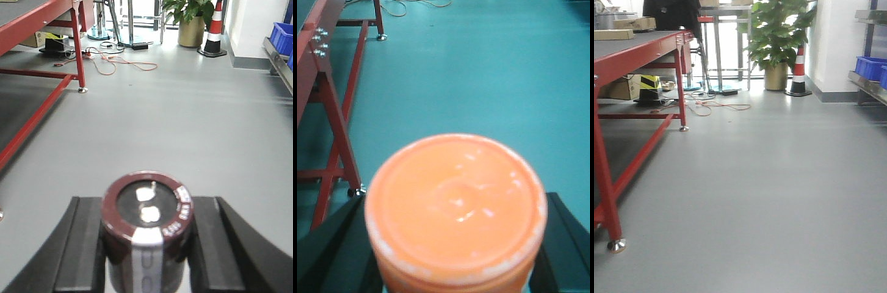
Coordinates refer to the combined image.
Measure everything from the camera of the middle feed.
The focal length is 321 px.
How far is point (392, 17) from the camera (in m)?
2.520
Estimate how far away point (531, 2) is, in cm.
281.7
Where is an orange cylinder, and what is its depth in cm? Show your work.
Position in the image: (456, 202)
Endpoints: (365, 213), (546, 213)
Apparent span = 546 − 365 = 181 px
True span ≈ 5.1 cm
Depth = focal length × true span ÷ apparent span = 321 × 5.1 ÷ 181 = 9.0 cm
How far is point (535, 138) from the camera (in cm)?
163.0
